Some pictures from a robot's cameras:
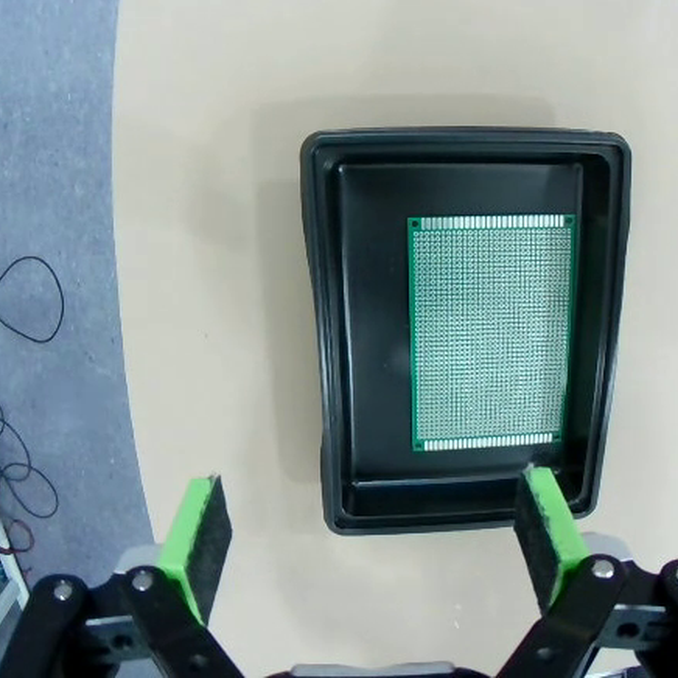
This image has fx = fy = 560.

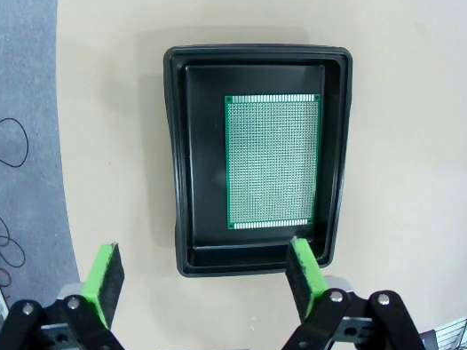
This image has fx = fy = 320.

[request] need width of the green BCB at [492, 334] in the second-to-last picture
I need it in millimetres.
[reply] I'd put it at 79 mm.
